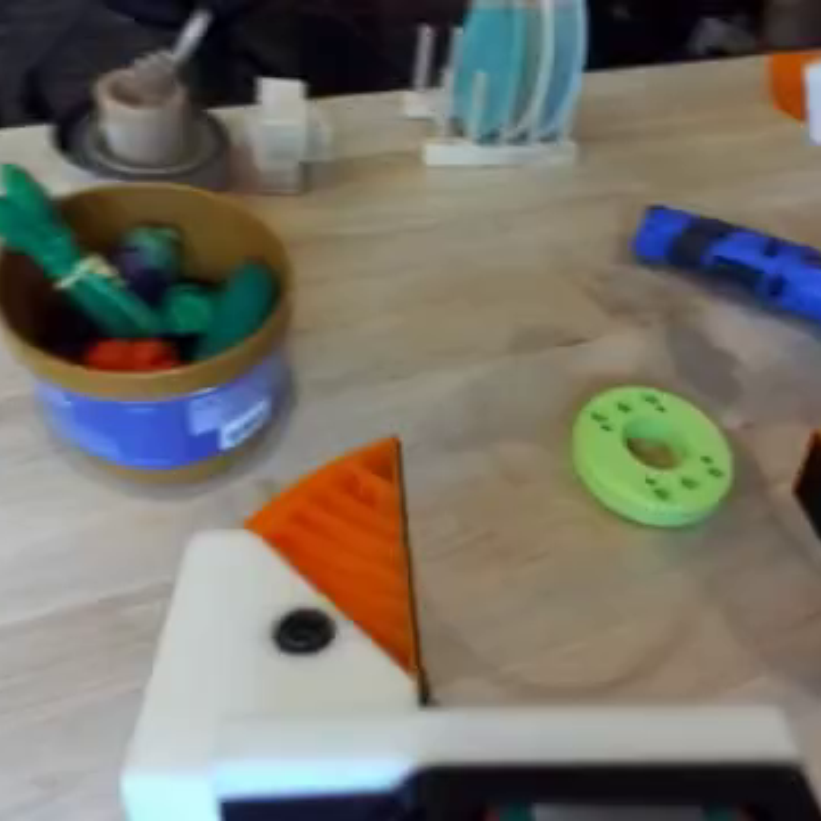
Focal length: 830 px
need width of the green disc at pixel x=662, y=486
The green disc at pixel x=662, y=486 is roughly 8.9 centimeters across.

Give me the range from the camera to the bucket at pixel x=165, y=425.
In this image, the depth of the bucket at pixel x=165, y=425 is roughly 37.6 centimeters.

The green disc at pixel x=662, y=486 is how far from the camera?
The green disc at pixel x=662, y=486 sits 44.4 centimeters from the camera.

